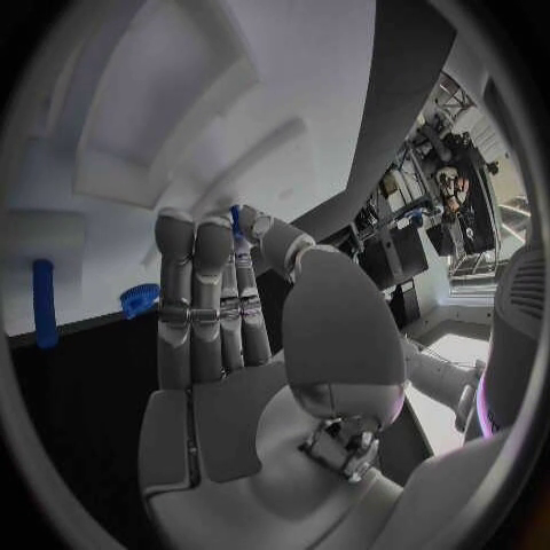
Q: Which has more distance from the camera: point (146, 240) or point (304, 120)?
A: Point (146, 240).
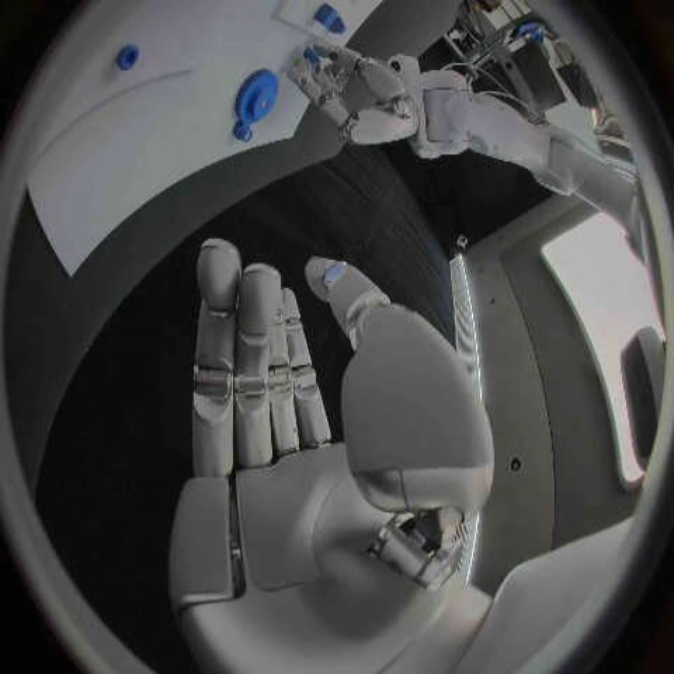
Q: Which has more distance from the camera: point (181, 232) or point (499, 284)?
A: Point (499, 284).
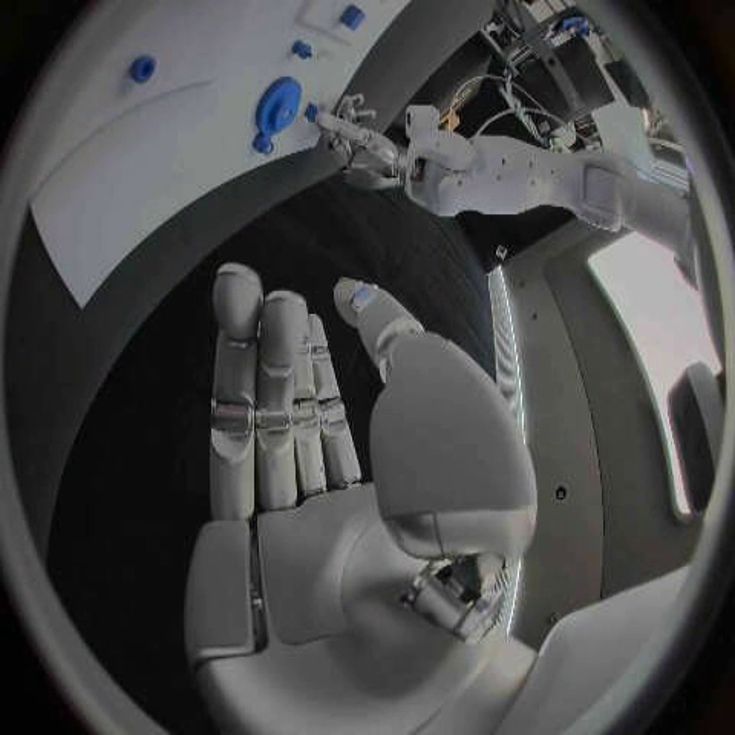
Q: Which has more distance from the camera: point (452, 334) or point (516, 320)?
A: Point (516, 320).
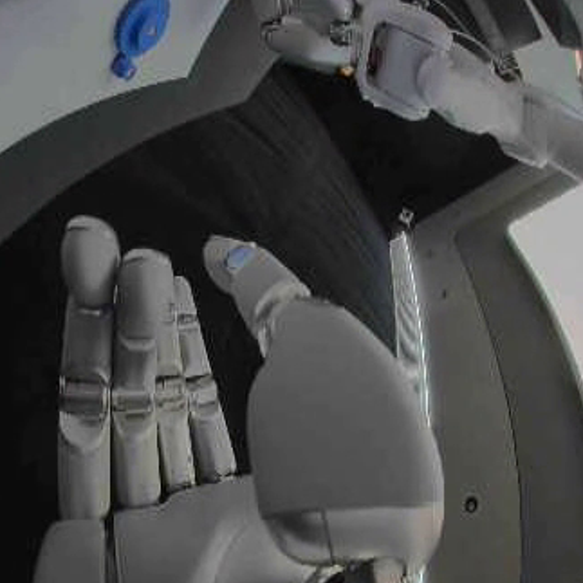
Q: Which has more distance from the camera: point (246, 174) or point (452, 351)?
A: Point (452, 351).
